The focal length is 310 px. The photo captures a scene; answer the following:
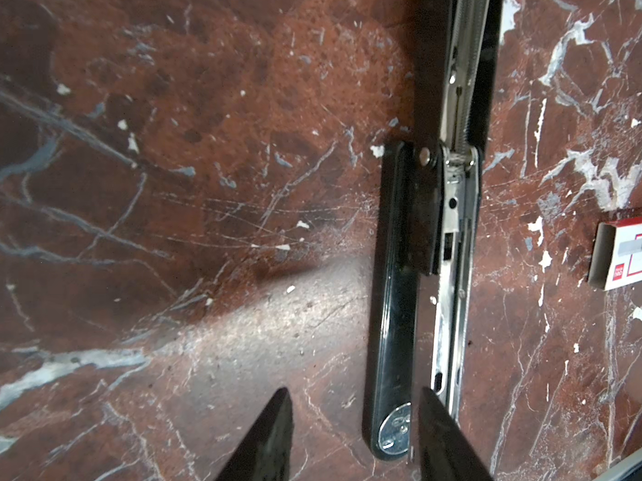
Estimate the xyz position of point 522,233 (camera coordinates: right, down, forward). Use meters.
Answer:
(0.112, -0.004, 0.160)

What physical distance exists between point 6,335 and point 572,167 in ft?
0.831

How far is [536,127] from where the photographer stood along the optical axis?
0.475 feet

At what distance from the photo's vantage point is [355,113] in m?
0.120

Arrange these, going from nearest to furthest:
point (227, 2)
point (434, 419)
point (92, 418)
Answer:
point (434, 419), point (227, 2), point (92, 418)

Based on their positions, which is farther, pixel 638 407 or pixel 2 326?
pixel 638 407

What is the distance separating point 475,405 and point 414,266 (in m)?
0.121

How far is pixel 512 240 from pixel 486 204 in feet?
0.096

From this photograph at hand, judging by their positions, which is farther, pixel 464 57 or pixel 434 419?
pixel 464 57

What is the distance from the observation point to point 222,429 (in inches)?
5.48

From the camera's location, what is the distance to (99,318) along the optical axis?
0.115 metres

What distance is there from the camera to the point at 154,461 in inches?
5.29

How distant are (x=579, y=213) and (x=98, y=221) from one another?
0.769 ft

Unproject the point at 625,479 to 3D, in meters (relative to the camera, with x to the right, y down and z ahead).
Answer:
(0.297, 0.218, 0.276)

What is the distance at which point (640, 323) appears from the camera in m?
0.220

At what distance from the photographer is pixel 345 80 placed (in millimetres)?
116

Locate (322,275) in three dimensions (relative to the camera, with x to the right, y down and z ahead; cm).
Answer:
(0.1, 1.4, 13.4)

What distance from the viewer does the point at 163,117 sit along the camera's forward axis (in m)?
0.104

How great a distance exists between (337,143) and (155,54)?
0.064m

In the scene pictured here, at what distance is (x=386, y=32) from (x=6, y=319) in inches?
6.18

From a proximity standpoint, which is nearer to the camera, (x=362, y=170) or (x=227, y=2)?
(x=227, y=2)

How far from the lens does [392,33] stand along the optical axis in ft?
0.379

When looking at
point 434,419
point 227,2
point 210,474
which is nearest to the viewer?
point 434,419
